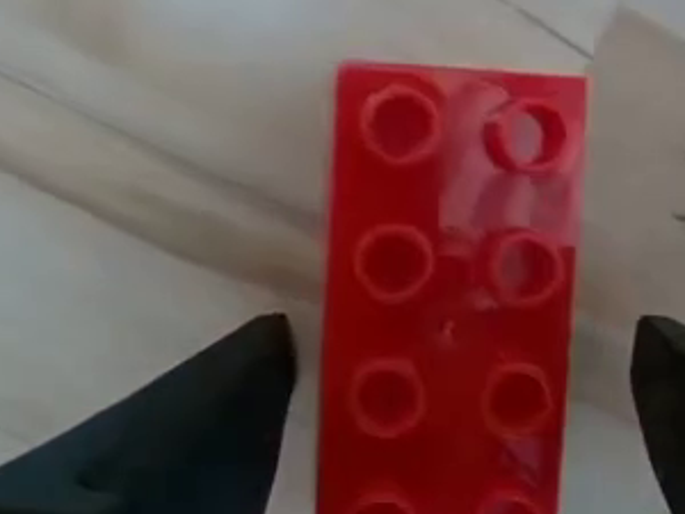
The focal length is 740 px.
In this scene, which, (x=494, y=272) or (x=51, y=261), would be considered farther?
(x=51, y=261)

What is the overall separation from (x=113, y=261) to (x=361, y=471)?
0.047 meters

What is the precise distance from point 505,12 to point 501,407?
56 millimetres

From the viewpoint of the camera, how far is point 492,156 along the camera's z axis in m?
0.086

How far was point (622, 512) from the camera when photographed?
11.3cm

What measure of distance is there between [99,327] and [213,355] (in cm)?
2.7

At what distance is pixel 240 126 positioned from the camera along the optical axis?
0.348 ft

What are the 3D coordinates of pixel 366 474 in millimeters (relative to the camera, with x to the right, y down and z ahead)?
(3, 26, 89)

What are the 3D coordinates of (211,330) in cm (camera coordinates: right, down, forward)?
(-1.9, 1.1, 10.9)

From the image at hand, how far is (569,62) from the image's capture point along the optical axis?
106mm

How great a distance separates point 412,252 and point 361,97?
19mm

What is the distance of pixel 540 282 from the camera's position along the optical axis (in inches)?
3.45

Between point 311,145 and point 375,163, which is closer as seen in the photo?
point 375,163

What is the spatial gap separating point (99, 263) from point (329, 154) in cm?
3.7

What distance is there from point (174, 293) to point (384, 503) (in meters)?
0.043

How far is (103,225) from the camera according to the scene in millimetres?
107

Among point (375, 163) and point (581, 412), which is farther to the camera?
point (581, 412)

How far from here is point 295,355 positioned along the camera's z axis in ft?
0.361

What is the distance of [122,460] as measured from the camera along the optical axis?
0.065 m

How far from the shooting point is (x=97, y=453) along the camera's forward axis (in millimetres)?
66

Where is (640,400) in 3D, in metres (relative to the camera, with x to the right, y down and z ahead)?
(0.042, 0.020, 0.101)
